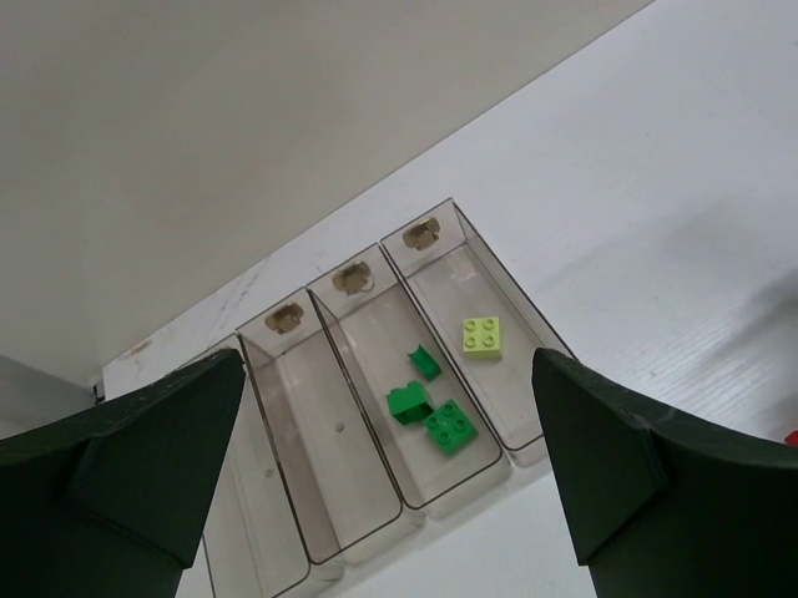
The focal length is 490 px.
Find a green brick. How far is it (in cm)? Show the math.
Pixel: (408, 404)
Opposite edges: (391, 412), (427, 396)
Size in pixels = √((427 - 391)² + (412 - 396)²) = 39 px
Actual size ≈ 3.3 cm
Depth = focal length · actual size / size in pixels = 490 · 3.3 / 39 = 41.5 cm
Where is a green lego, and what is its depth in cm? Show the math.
Pixel: (453, 430)
Opposite edges: (436, 411), (464, 446)
Size in pixels = √((464 - 436)² + (446 - 411)²) = 45 px
Actual size ≈ 3.5 cm
Depth = focal length · actual size / size in pixels = 490 · 3.5 / 45 = 38.1 cm
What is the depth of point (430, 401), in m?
0.415
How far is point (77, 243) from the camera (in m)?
0.463
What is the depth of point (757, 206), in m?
0.418
